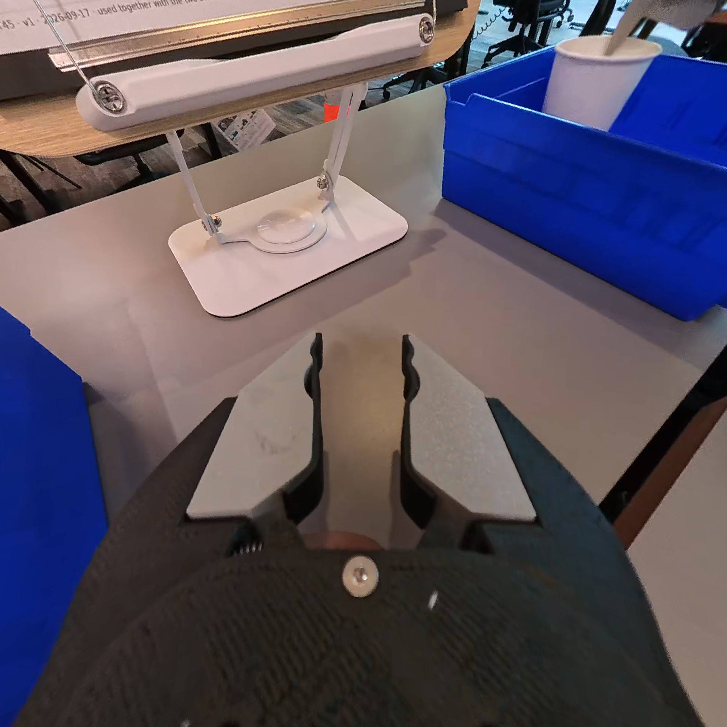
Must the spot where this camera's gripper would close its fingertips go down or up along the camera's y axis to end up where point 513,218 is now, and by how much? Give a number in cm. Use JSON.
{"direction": "up", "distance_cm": 13.1}

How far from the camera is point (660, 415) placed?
20.3 centimetres

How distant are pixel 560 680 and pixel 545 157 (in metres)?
0.321

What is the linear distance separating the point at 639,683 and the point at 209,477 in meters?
0.080

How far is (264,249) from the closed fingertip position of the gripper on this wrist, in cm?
20.9

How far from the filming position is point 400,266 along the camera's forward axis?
11.70 inches

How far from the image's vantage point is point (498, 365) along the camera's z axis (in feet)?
0.756

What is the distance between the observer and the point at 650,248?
0.760 ft

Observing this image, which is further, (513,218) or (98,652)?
(513,218)

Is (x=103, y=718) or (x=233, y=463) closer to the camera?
(x=103, y=718)

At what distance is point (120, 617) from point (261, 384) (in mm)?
60

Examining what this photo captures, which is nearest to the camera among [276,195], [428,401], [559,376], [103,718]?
[103,718]

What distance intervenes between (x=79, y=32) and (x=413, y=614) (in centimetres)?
25.2

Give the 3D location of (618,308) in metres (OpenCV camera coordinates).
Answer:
(0.214, -0.046, 0.257)

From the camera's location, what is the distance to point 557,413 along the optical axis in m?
0.207

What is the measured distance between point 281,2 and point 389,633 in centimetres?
27.2

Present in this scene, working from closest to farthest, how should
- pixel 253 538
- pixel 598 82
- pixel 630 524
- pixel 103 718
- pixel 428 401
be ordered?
pixel 103 718
pixel 253 538
pixel 428 401
pixel 630 524
pixel 598 82

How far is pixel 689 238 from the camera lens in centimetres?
21.1

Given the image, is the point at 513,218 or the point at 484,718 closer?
the point at 484,718

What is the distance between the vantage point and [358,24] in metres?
0.188

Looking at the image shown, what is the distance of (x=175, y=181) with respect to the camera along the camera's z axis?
16.16 inches

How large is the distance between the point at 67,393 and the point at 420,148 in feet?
1.606

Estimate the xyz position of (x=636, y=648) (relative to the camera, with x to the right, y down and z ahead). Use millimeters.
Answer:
(41, 43, 46)

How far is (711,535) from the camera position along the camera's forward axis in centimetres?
16.4

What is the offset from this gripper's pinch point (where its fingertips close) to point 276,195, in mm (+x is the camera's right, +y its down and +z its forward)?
(-105, -190, 218)

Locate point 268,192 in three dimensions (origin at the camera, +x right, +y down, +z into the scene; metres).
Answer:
(-0.120, -0.216, 0.384)

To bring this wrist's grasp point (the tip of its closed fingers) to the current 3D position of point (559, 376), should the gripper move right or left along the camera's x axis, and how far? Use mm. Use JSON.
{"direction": "right", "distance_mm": 144}
